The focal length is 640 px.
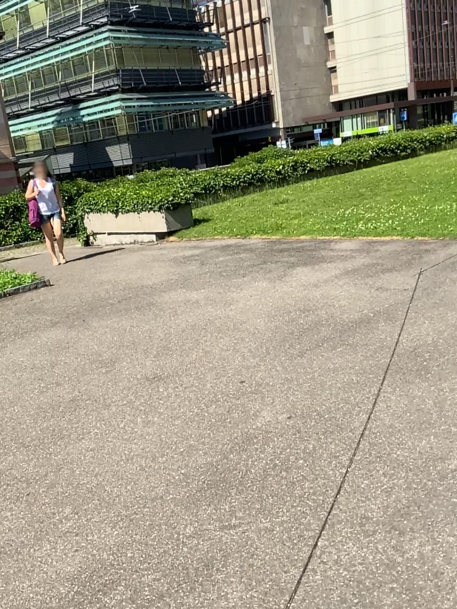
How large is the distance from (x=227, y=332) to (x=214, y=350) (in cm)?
37

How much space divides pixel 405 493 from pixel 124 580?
1.11 meters

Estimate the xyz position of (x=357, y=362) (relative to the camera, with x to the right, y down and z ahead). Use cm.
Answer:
(78, 36, 391)

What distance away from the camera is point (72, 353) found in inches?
193

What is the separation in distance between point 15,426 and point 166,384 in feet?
3.07

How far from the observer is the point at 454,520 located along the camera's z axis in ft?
7.49

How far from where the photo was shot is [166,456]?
3098mm

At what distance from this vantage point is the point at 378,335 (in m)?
4.32

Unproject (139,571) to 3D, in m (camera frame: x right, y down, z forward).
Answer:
(-0.32, 0.95, 2.26)

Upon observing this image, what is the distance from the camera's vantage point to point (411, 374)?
360 cm

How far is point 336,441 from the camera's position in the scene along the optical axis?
2.98 m

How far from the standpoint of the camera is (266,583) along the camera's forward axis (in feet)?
6.87

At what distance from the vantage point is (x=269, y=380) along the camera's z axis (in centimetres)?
384

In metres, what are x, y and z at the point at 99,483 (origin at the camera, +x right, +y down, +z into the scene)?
(-0.59, 0.82, 2.93)

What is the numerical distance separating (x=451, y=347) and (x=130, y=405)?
197 cm

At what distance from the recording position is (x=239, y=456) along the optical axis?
2.98m
